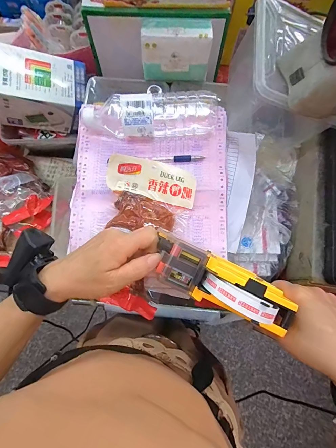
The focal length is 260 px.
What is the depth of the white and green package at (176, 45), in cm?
46.2
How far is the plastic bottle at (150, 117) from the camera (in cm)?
42.7
